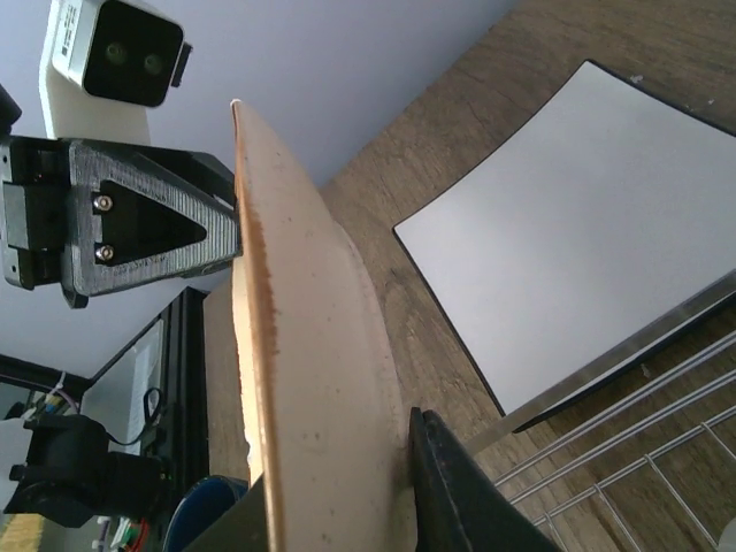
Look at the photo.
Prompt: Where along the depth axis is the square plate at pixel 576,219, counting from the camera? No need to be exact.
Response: It's 0.31 m away.

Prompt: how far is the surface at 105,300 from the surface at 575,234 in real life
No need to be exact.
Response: Somewhere around 0.68 m.

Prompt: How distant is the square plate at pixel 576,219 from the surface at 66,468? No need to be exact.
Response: Estimated: 0.49 m.

